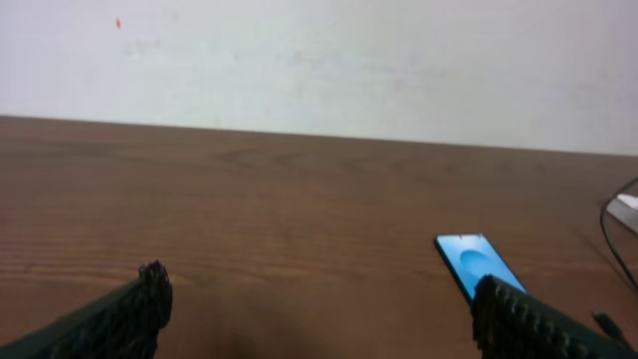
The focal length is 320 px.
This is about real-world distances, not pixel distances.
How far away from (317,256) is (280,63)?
0.342 meters

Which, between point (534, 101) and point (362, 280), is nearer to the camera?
point (362, 280)

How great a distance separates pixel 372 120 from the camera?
0.632 meters

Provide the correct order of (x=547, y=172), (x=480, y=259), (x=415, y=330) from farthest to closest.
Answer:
(x=547, y=172) > (x=480, y=259) > (x=415, y=330)

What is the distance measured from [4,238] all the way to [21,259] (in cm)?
4.2

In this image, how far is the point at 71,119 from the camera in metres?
0.554

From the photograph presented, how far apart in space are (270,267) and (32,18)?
50.7 cm

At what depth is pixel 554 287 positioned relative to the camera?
15.08 inches

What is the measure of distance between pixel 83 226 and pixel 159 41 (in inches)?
12.10

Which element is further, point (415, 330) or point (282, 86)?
point (282, 86)

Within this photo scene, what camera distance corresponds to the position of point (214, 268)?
1.118 ft

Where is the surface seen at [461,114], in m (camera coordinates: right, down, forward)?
(0.281, -0.133, 0.649)

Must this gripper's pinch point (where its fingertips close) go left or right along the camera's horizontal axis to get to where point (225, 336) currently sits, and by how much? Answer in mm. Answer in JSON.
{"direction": "left", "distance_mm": 83}

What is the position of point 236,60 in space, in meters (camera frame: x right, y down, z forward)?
(-0.141, -0.199, 0.538)

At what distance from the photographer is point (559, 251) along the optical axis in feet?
1.447

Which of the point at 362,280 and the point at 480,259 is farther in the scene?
the point at 480,259

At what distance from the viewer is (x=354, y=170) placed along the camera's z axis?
54.5cm

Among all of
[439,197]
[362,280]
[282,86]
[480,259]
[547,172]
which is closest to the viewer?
[362,280]

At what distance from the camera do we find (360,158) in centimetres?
58.0

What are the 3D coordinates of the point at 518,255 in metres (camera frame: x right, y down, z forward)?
(0.259, 0.099, 0.421)

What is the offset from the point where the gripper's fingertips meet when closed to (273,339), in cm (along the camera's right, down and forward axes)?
(-4.1, 10.8, 19.1)

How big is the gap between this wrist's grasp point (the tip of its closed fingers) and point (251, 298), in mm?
247

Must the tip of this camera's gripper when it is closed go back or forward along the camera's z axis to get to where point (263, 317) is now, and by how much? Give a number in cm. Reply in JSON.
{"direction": "forward", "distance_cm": 20.7}

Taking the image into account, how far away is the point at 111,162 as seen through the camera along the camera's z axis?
46.9 cm

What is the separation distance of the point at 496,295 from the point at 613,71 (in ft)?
2.671

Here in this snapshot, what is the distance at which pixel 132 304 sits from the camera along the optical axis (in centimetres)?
8.2

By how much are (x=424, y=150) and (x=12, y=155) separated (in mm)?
667
